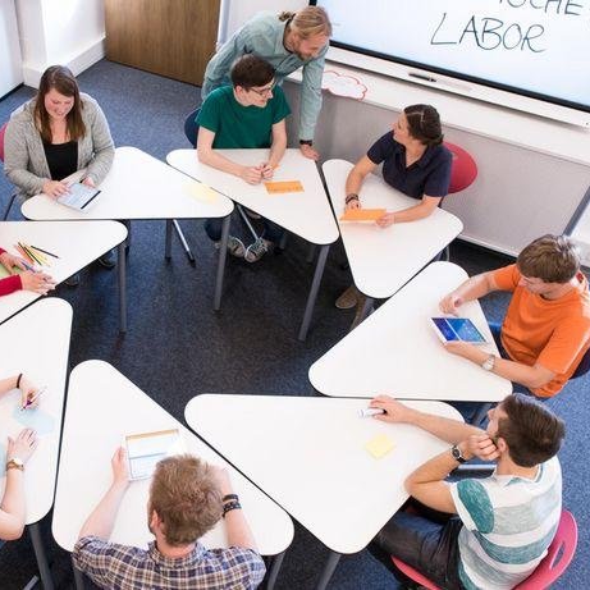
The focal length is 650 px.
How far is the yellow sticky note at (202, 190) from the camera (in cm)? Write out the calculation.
Edges: (187, 185), (216, 199)
Physical size ≈ 15.7 cm
Size in pixels = √((216 − 187)² + (199 − 185)²) = 32 px
Depth = focal length × physical size / size in pixels = 650 × 15.7 / 32 = 318.9 cm
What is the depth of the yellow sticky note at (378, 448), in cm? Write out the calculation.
Edges: (369, 455), (389, 438)
Physical size ≈ 8.9 cm
Size in pixels = √((389 − 369)² + (455 − 438)²) = 26 px
Depth = focal length × physical size / size in pixels = 650 × 8.9 / 26 = 222.5 cm
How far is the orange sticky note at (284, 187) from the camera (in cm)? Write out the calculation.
Edges: (265, 187), (303, 186)
Physical size ≈ 19.1 cm
Size in pixels = √((303 − 265)² + (187 − 186)²) = 38 px
Depth = focal length × physical size / size in pixels = 650 × 19.1 / 38 = 326.7 cm
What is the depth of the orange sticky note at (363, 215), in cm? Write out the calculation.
Edges: (342, 214), (385, 215)
Physical size ≈ 20.6 cm
Size in pixels = √((385 − 342)² + (215 − 214)²) = 43 px
Depth = focal length × physical size / size in pixels = 650 × 20.6 / 43 = 311.4 cm
